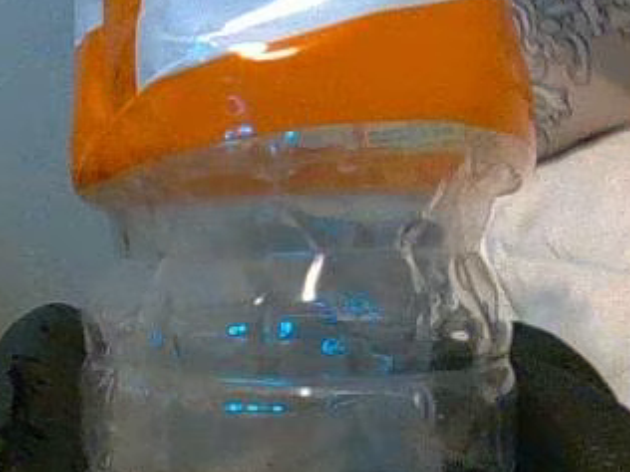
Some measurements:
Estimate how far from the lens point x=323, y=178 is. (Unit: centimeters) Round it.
7 centimeters
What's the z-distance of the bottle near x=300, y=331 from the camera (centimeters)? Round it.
7 centimeters
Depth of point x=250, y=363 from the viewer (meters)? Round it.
0.07 meters
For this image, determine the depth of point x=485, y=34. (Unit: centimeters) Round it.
7 centimeters
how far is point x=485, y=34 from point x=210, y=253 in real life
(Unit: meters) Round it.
0.03 meters
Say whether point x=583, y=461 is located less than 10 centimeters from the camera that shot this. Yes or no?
yes
